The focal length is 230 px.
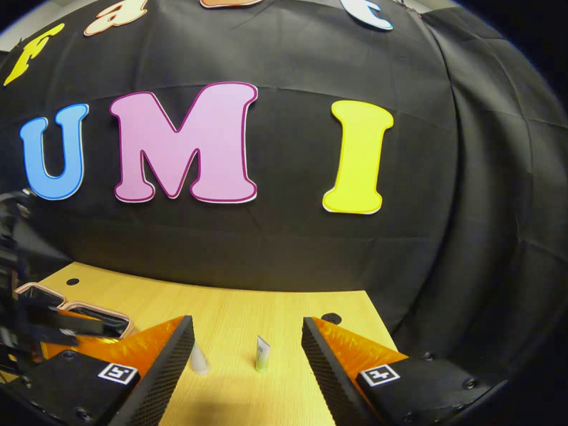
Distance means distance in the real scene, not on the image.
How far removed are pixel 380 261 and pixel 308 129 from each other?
449mm

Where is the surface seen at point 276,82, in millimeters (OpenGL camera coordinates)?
(-4, 324, -419)

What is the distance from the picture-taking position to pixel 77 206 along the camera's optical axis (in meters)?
0.46

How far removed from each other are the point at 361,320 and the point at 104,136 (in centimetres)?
86.9

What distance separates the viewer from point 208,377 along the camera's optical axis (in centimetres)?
32.1

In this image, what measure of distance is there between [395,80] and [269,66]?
1.067 feet

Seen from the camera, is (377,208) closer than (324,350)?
No

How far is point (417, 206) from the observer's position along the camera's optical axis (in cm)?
55.5

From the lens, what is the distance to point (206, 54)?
0.37 metres

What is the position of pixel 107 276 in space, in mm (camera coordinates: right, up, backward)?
(-625, -262, -602)

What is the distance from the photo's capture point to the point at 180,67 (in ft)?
1.23

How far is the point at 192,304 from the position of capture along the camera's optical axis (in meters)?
0.56

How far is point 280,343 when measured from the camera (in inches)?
17.62

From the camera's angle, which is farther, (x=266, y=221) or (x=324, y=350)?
(x=266, y=221)

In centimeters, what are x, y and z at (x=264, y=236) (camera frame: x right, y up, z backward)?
(-4.9, -6.7, -55.5)

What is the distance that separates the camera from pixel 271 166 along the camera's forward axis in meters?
0.49

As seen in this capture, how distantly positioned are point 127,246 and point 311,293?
1.924ft

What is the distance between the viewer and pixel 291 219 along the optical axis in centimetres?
53.9

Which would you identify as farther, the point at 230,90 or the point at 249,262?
the point at 249,262

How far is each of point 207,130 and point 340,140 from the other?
29.3 centimetres

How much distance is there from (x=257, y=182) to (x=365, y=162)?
0.26 m
